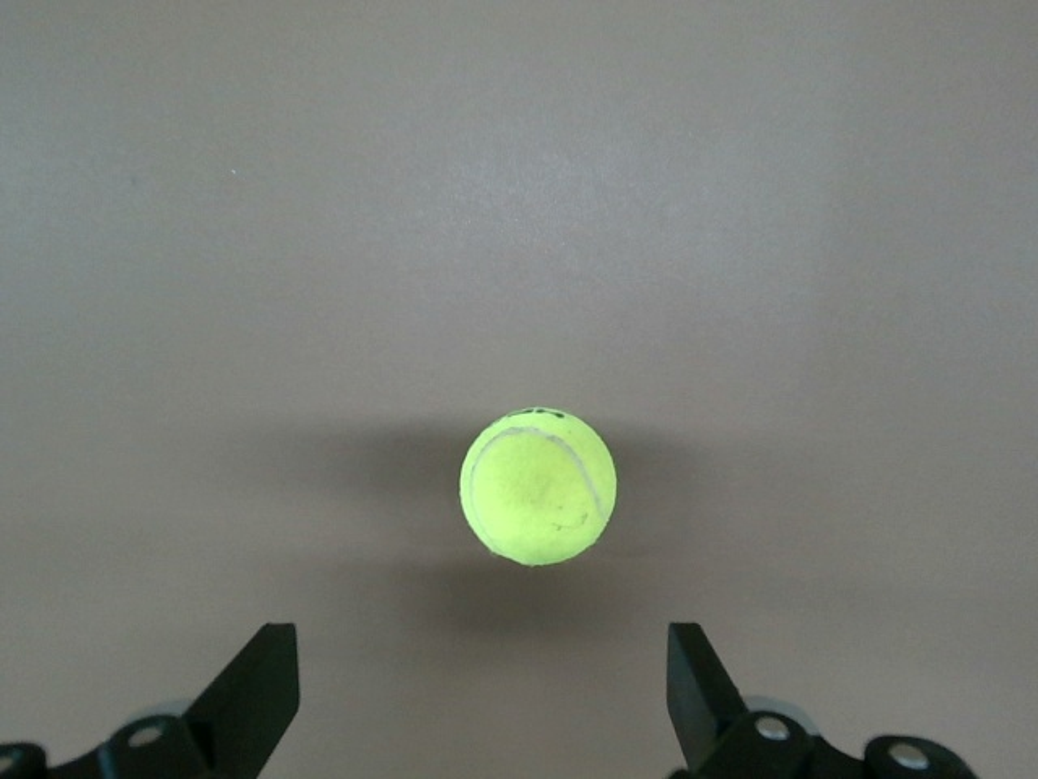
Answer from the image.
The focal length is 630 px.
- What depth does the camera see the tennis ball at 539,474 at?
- 24.3 cm
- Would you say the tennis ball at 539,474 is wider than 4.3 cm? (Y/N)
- Y
